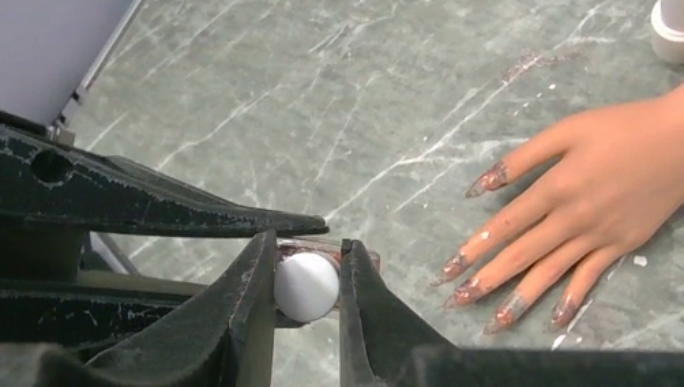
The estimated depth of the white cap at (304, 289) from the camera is 5.3 inches.
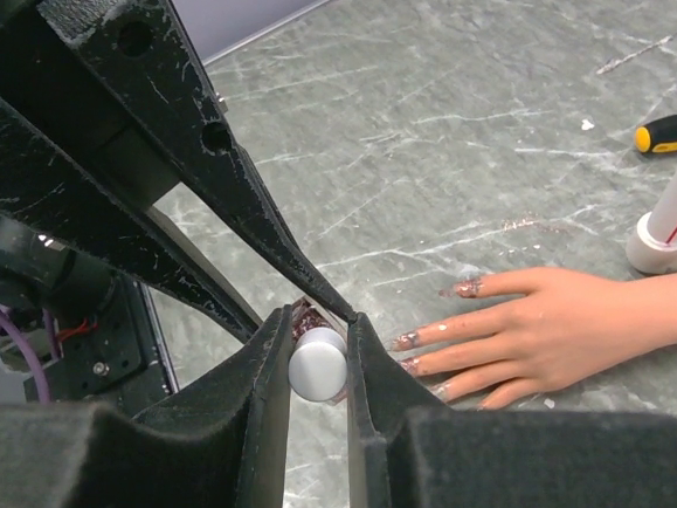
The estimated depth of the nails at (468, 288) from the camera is 14.8 inches.
